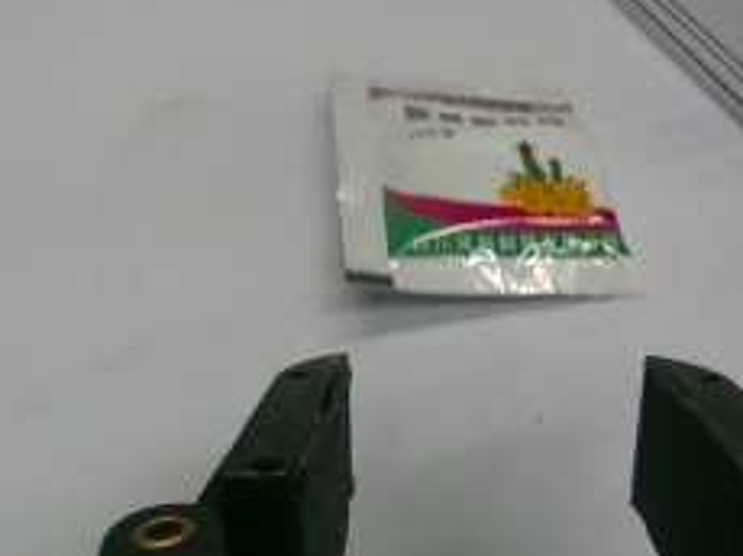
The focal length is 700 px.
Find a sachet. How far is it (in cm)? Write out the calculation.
Location: (486, 205)
Edges: (340, 185), (605, 185)
Span in pixels = 605 - 340 = 265 px
True span ≈ 6.9 cm
Distance from the camera = focal length * true span / span in pixels = 700 * 6.9 / 265 = 18.2 cm
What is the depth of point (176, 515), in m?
0.07
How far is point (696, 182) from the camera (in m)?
0.19
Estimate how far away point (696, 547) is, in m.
0.08
